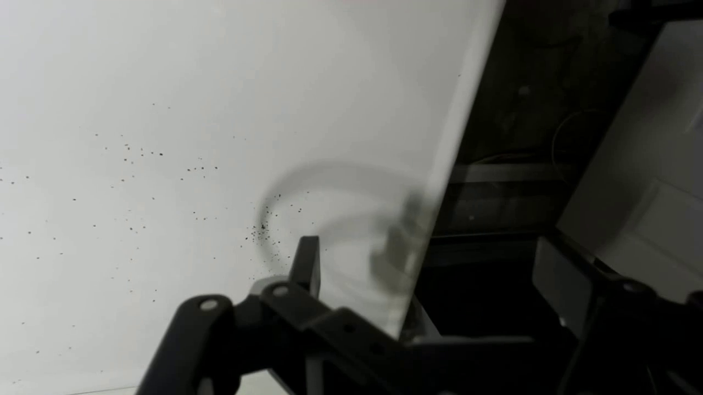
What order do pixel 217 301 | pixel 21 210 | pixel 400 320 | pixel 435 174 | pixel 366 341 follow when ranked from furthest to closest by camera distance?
pixel 400 320 > pixel 435 174 > pixel 21 210 > pixel 217 301 > pixel 366 341

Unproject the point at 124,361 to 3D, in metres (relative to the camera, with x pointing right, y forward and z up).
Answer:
(-0.208, 0.365, -0.147)

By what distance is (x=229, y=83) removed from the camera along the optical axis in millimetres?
281

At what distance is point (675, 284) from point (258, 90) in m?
1.43

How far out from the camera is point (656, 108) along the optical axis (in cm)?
134.1

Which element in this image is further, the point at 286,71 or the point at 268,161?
the point at 268,161

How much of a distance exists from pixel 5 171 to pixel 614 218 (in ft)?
5.32

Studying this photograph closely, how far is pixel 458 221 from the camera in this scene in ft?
5.08

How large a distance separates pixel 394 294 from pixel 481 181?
3.854 ft

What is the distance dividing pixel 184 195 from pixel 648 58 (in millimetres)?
1650

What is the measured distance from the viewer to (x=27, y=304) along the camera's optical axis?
0.31 m

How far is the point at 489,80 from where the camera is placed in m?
1.38

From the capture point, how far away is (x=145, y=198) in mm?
302

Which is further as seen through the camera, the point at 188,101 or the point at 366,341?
the point at 188,101

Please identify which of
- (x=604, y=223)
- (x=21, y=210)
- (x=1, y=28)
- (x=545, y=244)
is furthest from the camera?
(x=604, y=223)

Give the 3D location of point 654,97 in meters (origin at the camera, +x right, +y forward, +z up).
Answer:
(1.007, 1.351, 0.343)

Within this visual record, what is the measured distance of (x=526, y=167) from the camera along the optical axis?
154.0 cm

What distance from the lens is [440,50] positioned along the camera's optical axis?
31.5 centimetres

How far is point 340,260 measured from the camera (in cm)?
38.6

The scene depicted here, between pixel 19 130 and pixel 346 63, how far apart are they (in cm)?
21.9

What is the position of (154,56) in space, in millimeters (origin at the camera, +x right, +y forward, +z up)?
(-129, 260, 92)

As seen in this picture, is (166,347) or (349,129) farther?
(349,129)

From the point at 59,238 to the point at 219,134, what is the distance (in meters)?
0.14
